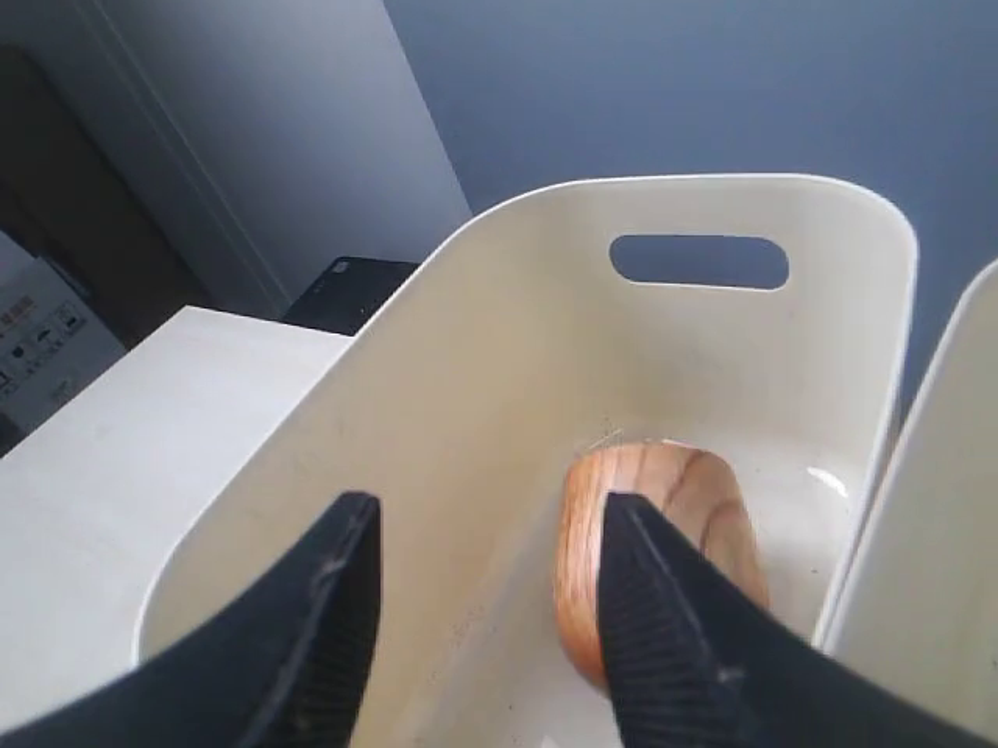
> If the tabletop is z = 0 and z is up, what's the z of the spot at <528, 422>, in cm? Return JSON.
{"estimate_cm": 4.9}
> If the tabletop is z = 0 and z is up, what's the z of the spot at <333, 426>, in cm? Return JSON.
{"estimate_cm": 13.0}
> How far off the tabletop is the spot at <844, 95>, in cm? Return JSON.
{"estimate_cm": 3.2}
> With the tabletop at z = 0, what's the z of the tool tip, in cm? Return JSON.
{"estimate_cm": 20.1}
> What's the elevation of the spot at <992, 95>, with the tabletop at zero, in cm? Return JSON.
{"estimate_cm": 2.6}
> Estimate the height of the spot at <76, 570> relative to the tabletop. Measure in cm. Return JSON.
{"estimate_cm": 0.0}
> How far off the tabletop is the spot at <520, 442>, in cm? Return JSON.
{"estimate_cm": 4.5}
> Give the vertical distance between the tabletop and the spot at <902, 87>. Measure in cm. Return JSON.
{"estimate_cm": 3.5}
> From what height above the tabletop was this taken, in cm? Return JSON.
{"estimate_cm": 29.2}
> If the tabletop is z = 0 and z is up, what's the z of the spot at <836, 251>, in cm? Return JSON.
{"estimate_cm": 12.6}
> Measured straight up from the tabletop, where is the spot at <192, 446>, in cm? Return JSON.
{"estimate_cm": 0.0}
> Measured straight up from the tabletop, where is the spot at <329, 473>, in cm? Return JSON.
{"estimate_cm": 11.9}
